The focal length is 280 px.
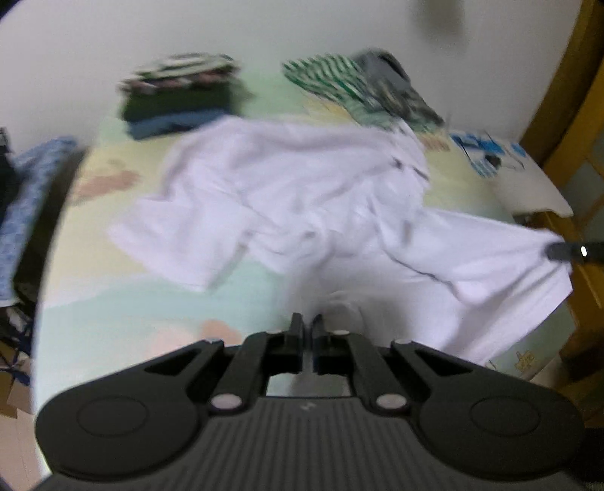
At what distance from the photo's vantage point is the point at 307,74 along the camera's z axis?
1.911 feet

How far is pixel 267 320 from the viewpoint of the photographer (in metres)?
0.281

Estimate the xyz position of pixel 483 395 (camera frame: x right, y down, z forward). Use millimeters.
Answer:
(46, 39, 57)

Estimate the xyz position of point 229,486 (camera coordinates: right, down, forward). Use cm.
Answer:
(-1.4, 3.9, 3.3)

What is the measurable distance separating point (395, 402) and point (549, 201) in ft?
3.840

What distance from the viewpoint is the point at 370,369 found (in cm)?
7.6

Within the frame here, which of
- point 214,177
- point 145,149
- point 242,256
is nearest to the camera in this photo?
point 242,256

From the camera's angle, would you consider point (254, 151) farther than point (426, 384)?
Yes

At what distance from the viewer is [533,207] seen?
717 millimetres

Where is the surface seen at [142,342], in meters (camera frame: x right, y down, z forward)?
(-0.175, 0.095, 0.244)

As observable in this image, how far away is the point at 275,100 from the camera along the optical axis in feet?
1.863

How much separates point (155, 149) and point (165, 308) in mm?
309

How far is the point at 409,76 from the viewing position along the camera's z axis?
2.362ft

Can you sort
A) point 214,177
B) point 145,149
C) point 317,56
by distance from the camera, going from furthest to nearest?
point 317,56 > point 145,149 > point 214,177

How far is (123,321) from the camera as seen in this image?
252mm

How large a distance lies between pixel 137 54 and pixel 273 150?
0.496 meters

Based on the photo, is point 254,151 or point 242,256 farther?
point 254,151

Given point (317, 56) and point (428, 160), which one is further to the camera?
point (317, 56)

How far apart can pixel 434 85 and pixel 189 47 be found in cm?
76.2

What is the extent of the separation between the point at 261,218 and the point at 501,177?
85.4cm

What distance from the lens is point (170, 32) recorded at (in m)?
0.443

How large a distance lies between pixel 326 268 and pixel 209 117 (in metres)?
0.353

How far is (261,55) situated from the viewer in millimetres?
578
